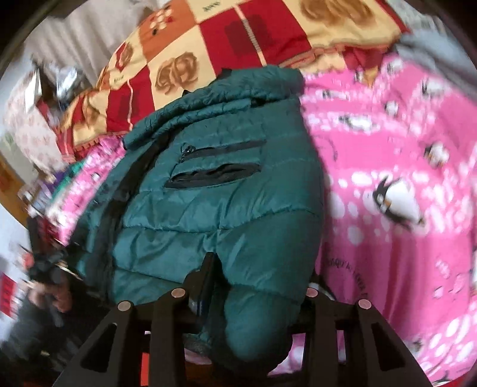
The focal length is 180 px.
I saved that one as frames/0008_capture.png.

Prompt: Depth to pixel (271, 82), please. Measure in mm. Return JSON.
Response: {"answer_mm": 274}

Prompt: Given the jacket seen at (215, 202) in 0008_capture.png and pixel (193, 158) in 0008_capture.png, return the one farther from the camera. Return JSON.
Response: {"answer": "pixel (193, 158) in 0008_capture.png"}

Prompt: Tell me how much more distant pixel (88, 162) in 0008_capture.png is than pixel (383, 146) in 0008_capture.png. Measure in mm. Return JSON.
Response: {"answer_mm": 412}

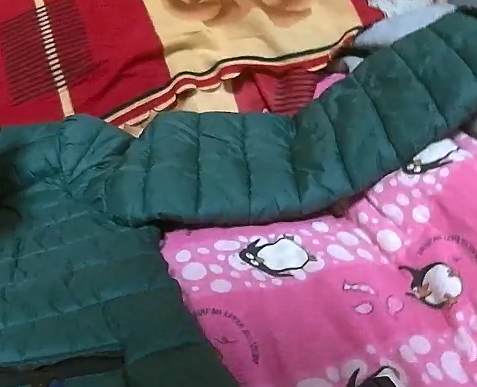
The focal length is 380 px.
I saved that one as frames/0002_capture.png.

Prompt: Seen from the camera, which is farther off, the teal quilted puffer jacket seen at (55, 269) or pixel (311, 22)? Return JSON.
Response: {"answer": "pixel (311, 22)"}

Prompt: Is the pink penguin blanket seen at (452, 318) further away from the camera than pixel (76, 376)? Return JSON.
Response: {"answer": true}

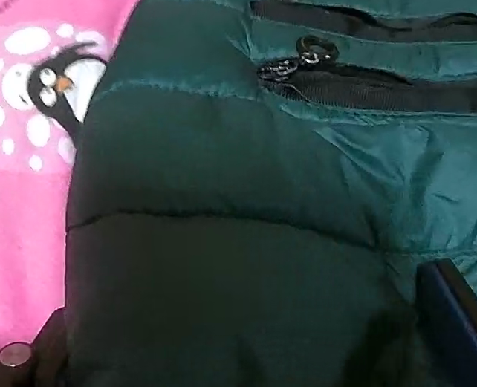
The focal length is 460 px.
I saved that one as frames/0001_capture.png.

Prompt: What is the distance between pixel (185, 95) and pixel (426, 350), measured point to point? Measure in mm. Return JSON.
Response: {"answer_mm": 89}

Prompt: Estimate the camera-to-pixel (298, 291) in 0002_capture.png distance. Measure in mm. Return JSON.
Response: {"answer_mm": 244}

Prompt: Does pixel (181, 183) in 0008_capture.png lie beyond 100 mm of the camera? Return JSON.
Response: {"answer": true}

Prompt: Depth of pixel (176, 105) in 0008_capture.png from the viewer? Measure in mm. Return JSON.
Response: {"answer_mm": 297}

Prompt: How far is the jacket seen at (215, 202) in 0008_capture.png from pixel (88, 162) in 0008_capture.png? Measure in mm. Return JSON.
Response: {"answer_mm": 771}

